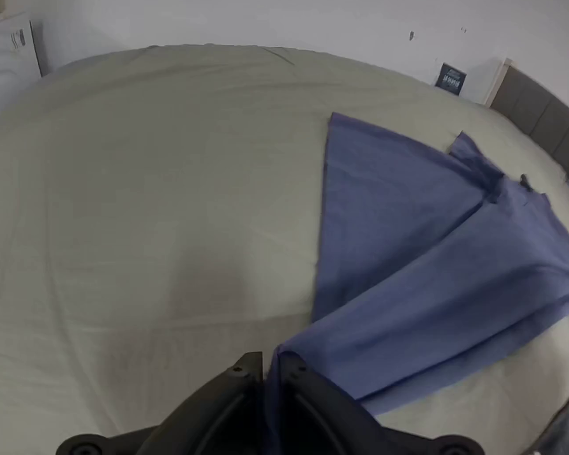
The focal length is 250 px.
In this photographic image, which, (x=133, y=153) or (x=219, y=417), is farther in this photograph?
(x=133, y=153)

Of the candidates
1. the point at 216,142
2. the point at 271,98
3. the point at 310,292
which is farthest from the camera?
the point at 271,98

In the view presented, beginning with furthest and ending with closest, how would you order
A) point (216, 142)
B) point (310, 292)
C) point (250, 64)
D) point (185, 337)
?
1. point (250, 64)
2. point (216, 142)
3. point (310, 292)
4. point (185, 337)

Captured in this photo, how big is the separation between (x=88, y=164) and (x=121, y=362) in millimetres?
221

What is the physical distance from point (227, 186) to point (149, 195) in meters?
0.072

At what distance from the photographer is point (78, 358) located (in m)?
0.109

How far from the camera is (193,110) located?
0.309m

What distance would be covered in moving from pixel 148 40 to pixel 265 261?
1091mm

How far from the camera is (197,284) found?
0.159m

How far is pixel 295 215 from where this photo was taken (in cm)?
21.1

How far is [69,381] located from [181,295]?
0.101 m

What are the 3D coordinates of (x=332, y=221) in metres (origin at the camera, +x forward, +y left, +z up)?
(0.212, -0.041, 0.006)

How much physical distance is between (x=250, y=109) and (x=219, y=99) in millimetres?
57

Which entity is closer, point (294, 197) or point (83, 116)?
point (294, 197)

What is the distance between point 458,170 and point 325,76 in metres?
0.367

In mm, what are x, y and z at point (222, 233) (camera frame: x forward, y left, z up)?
(188, 48, -4)

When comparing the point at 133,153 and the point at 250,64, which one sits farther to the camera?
the point at 250,64

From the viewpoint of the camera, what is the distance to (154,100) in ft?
1.070

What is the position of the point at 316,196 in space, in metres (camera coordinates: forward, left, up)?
(0.231, -0.030, 0.029)

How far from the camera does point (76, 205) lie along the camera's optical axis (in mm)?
183

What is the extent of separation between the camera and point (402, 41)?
841mm

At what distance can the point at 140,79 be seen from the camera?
0.394 metres

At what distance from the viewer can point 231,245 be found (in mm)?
183
